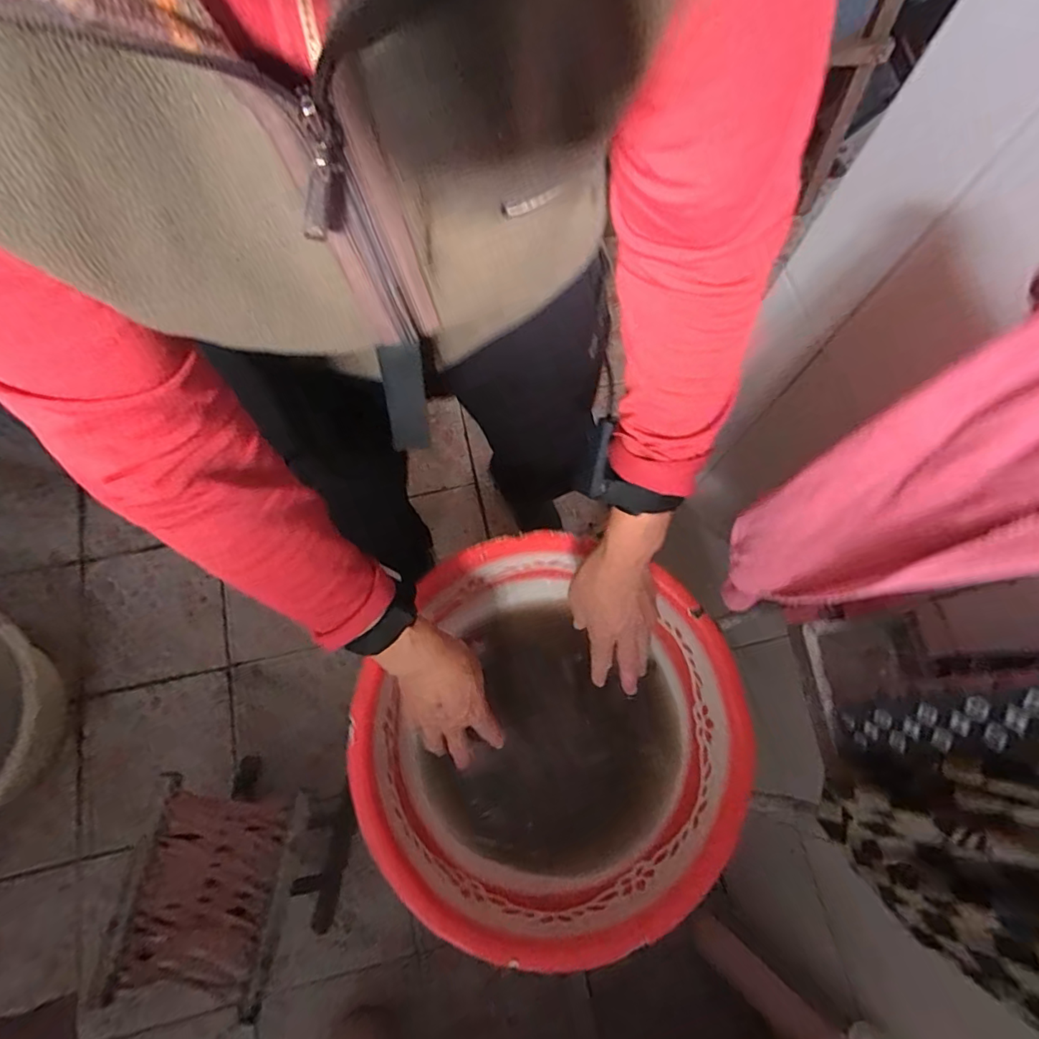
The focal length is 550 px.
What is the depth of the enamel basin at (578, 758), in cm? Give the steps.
Edges: (551, 531), (551, 974)
True size ~ 47.2 cm
Size in pixels = 974 - 531 = 443 px
Distance = focal length * true size / size in pixels = 550 * 47.2 / 443 = 58.6 cm
